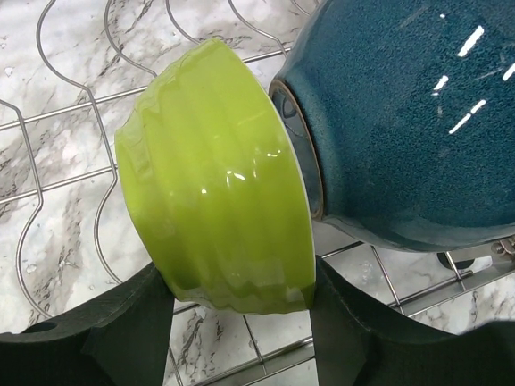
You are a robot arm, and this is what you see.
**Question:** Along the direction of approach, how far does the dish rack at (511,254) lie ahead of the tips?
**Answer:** Close to 1.4 centimetres.

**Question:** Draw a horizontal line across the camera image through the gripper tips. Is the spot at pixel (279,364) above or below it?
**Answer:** The spot at pixel (279,364) appears below the gripper tips in the camera image.

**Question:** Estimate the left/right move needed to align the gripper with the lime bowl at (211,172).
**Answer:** Close to 0.6 centimetres left.

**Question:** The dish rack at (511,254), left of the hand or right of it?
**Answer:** Right!

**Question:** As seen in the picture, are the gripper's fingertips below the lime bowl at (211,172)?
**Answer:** Yes.

